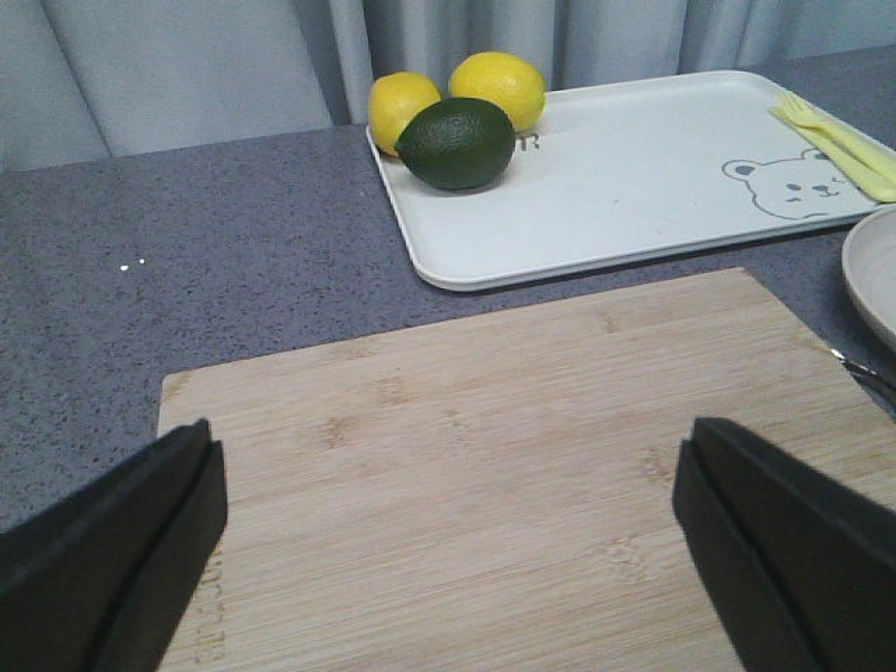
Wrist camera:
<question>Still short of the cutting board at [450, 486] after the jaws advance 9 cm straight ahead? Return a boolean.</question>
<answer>True</answer>
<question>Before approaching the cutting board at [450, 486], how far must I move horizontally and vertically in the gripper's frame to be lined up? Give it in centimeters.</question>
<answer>0.3 cm right / 9.7 cm down.</answer>
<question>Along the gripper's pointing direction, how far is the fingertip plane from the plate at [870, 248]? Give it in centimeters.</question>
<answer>30.5 cm.</answer>
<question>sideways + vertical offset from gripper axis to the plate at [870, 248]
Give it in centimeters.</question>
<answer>25.8 cm right / 4.2 cm down.</answer>
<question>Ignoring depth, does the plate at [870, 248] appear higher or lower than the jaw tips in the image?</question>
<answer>Higher.</answer>
